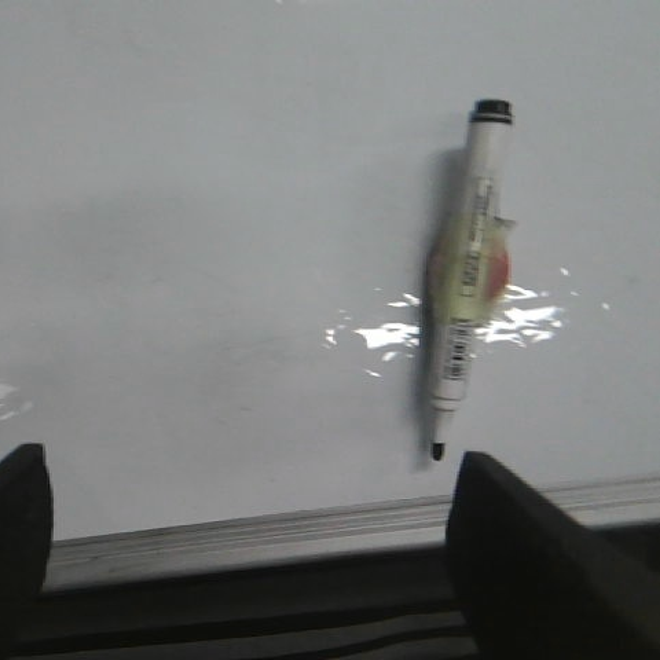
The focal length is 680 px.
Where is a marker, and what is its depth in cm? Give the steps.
Location: (469, 257)
Endpoints: (429, 278), (506, 280)
Size in the image = √((506 - 429)² + (280 - 278)²) = 77 px
Actual size ≈ 2.9 cm
Depth = focal length × actual size / size in the image = 680 × 2.9 / 77 = 25.6 cm
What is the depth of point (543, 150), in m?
0.271
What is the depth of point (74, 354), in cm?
28.0
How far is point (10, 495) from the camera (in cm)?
9.5
